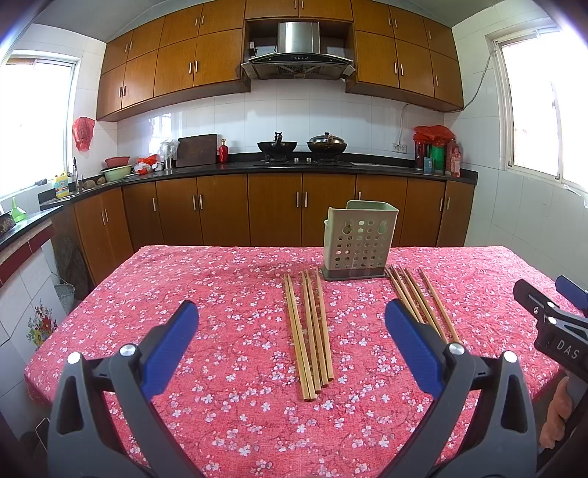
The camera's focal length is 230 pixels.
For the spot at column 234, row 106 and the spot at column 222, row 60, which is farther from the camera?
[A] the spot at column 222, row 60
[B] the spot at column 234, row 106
B
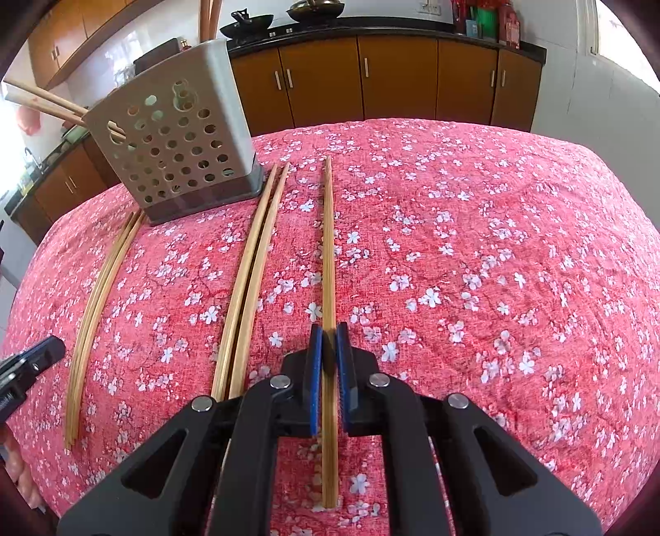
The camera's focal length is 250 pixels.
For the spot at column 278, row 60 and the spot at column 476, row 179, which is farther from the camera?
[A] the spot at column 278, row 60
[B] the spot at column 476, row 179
A
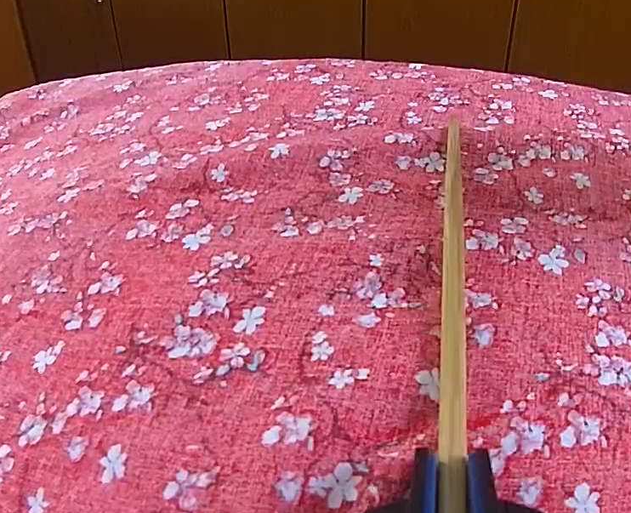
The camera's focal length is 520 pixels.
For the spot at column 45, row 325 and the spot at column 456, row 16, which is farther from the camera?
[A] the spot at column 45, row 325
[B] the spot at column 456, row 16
B
